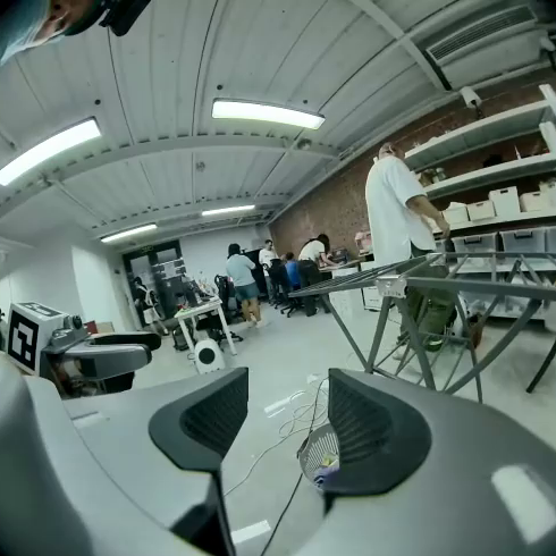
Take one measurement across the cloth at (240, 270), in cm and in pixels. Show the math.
Real span ≈ 56.1 cm
Edge pixels: (240, 254), (240, 286)
Span in pixels = 286 − 254 = 32 px
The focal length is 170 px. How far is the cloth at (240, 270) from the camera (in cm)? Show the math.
Depth = focal length × real span / span in pixels = 170 × 56.1 / 32 = 298.0 cm
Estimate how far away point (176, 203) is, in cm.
309.4
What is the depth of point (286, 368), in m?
1.612
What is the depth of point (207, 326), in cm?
239.0
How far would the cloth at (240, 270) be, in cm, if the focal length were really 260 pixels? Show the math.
Depth = focal length × real span / span in pixels = 260 × 56.1 / 32 = 455.8 cm
